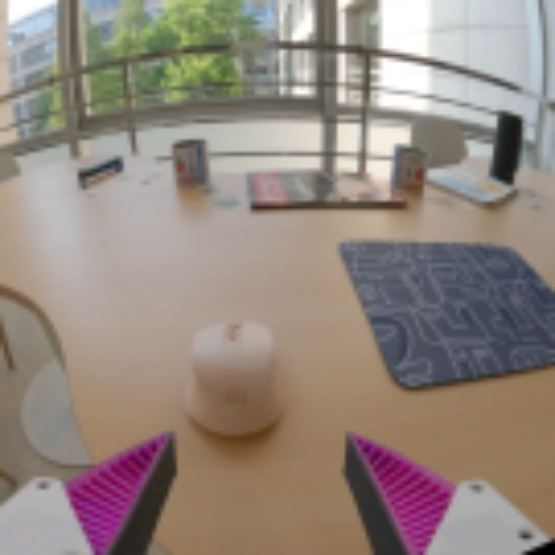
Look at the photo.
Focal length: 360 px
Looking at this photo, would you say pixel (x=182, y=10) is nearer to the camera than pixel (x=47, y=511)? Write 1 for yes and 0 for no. 0
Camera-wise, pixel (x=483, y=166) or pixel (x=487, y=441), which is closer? pixel (x=487, y=441)
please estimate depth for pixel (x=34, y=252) about 19 inches
